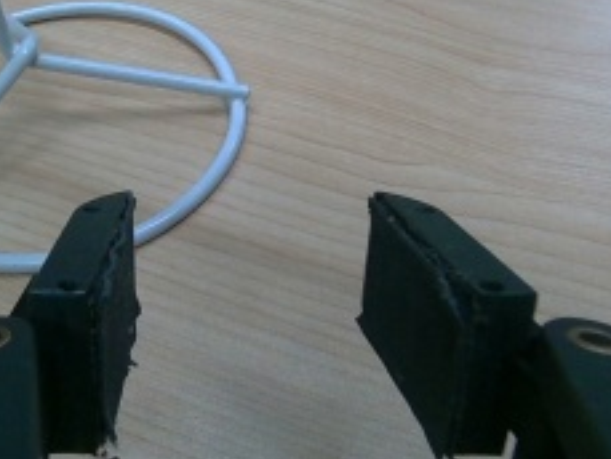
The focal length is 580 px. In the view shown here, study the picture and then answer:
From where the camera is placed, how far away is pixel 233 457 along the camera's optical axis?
5.23 inches

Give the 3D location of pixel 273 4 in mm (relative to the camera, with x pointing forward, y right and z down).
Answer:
(247, -14, -97)

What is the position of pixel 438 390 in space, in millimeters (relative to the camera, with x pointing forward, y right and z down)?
(82, 17, 21)

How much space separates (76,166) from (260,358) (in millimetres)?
89

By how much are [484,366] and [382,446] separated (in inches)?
2.77

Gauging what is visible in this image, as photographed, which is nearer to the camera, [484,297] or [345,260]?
[484,297]

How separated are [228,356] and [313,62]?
0.409 feet

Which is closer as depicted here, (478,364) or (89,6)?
(478,364)

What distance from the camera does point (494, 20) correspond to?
249 millimetres

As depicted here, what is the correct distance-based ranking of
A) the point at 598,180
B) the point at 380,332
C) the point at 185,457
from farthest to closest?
the point at 598,180 > the point at 185,457 > the point at 380,332

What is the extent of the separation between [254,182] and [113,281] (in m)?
0.11

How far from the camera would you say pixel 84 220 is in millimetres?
87

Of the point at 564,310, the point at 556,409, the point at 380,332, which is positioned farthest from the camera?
the point at 564,310

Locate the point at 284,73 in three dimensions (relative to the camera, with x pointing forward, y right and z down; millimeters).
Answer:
(218, -9, -59)

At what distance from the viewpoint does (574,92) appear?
0.734 feet

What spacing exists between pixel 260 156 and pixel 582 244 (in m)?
0.10

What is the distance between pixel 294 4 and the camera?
248 millimetres

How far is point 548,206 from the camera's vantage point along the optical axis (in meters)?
0.19

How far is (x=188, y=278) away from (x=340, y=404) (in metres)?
0.05

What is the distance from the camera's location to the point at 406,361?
0.09 m

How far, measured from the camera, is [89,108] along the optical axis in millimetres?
198

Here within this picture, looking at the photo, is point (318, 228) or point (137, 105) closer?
point (318, 228)

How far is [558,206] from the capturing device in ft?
0.62
